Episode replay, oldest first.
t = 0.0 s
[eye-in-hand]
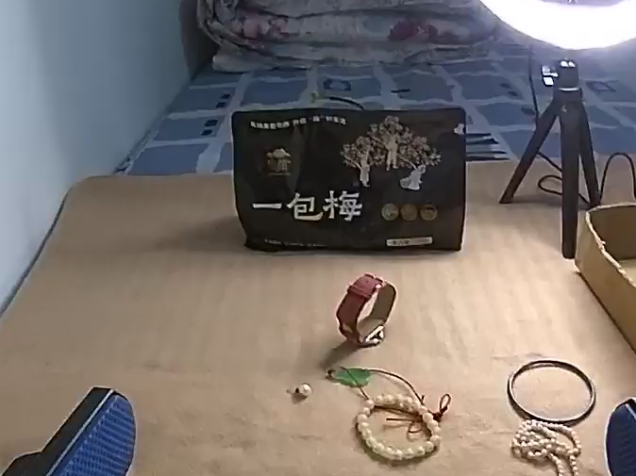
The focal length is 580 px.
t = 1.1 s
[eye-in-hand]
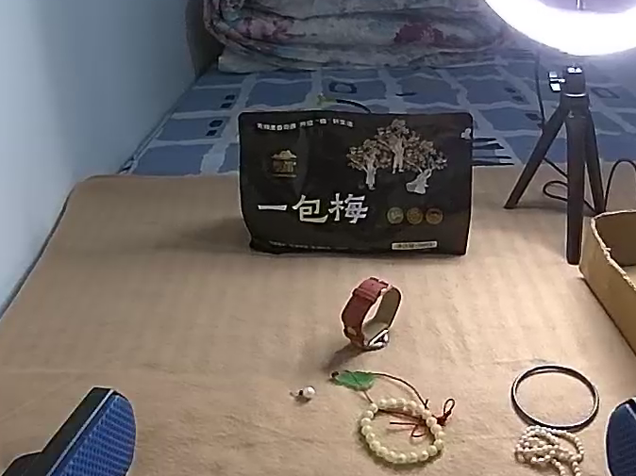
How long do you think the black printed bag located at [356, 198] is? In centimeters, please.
Roughly 23.8 cm at its longest.
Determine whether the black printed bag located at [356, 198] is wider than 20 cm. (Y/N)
N
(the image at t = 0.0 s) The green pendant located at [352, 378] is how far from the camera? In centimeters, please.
45.0 cm, roughly.
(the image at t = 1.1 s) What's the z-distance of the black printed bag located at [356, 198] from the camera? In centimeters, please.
About 59.1 cm.
